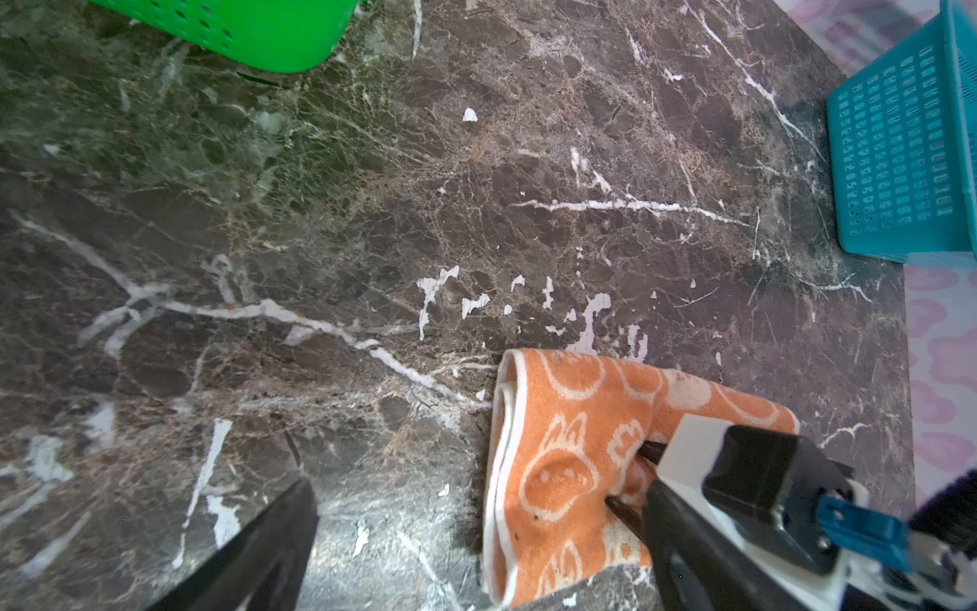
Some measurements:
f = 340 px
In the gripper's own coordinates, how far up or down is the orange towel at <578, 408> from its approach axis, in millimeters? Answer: 57 down
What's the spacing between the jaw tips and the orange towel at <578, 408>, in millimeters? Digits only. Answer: 128
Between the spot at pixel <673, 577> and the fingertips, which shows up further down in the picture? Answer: the spot at pixel <673, 577>
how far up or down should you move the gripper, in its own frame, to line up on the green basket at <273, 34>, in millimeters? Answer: 115 up
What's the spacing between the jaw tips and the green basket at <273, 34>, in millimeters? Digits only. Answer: 170
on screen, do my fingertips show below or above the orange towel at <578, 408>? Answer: below
